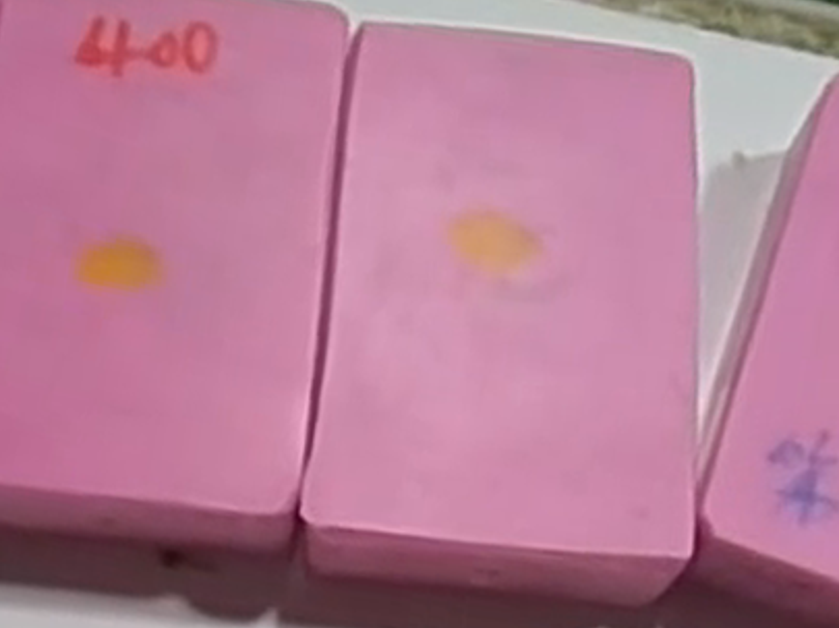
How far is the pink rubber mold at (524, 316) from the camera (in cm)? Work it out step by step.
Edges: (498, 30), (498, 590)
Actual size: about 7.0 cm
Apparent size = 590 - 30 = 560 px
Focal length: about 1620 px
Distance from the camera = focal length * actual size / apparent size = 1620 * 7.0 / 560 = 20.2 cm
